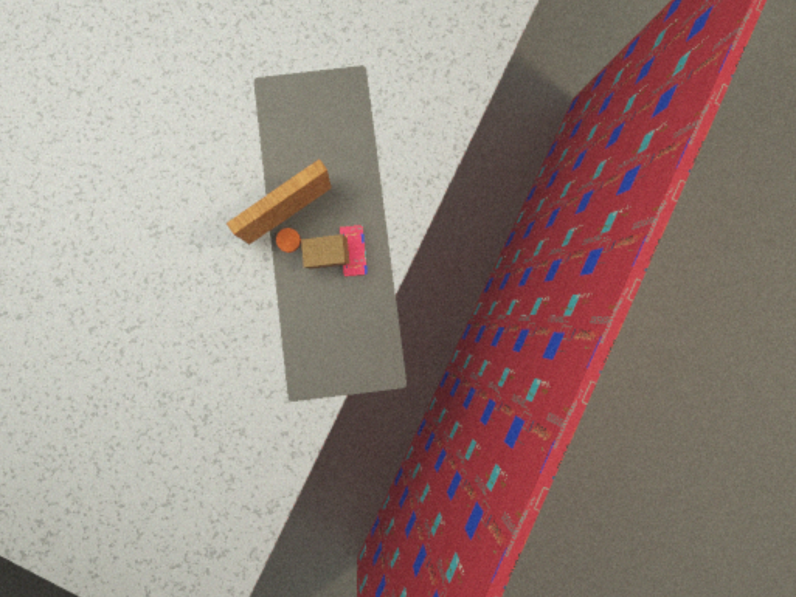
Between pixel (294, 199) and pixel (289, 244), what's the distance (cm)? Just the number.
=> 10
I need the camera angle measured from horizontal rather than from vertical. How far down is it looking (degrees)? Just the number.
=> 85
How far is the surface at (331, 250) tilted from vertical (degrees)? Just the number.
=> 77
